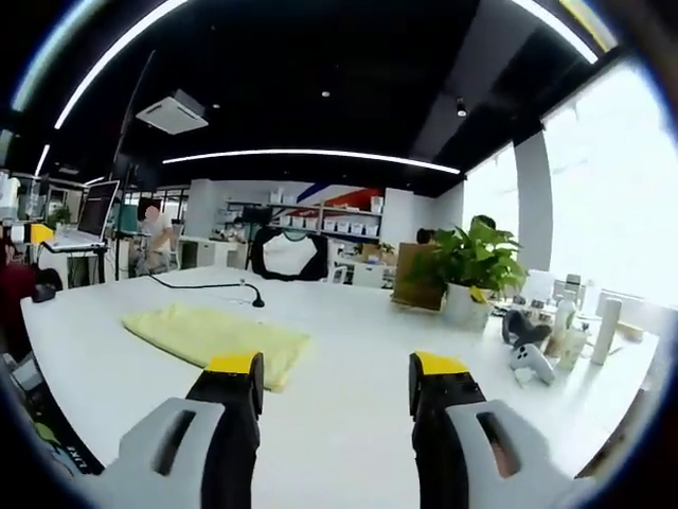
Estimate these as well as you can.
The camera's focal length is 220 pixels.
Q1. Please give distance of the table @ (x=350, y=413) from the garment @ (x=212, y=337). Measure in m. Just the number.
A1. 0.286

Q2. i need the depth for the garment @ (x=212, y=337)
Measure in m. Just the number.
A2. 0.357

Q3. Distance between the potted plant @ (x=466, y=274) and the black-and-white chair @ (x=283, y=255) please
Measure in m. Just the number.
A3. 0.986

